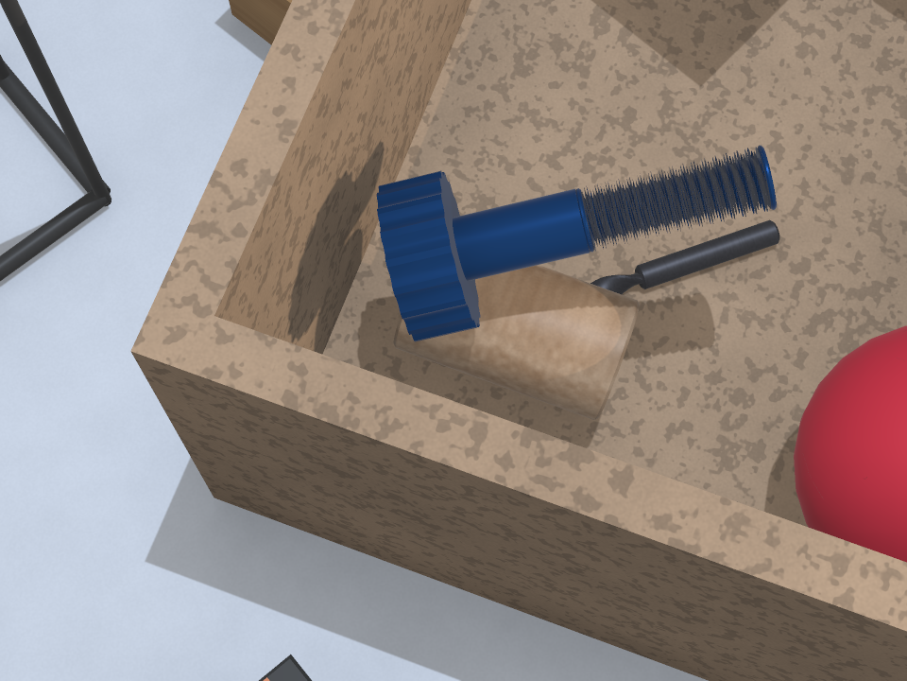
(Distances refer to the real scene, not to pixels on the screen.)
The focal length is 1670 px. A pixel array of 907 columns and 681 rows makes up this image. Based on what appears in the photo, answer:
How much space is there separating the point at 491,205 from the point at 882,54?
0.404 ft

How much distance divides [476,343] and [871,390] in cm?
9.7

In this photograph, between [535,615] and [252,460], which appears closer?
[252,460]

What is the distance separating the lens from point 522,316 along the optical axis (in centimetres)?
41.7

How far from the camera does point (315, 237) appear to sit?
0.397m

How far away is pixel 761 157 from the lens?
1.258 ft

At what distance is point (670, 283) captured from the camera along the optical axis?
46.0 cm

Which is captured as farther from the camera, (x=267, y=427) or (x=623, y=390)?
(x=623, y=390)

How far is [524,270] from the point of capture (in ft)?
1.391

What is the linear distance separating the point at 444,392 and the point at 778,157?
0.117 metres

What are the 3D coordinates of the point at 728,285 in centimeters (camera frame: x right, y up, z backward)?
(7.6, 1.5, -46.0)

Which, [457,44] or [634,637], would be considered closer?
[634,637]

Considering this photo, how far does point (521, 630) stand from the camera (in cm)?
43.2

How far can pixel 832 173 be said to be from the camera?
0.471 m

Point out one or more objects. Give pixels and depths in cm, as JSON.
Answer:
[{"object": "cylinder", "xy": [539, 339], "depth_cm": 41.7}]

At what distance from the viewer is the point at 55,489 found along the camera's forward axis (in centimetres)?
44.5

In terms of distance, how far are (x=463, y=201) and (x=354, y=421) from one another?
0.155 meters

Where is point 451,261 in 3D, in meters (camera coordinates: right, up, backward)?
(-0.001, 0.018, -0.380)
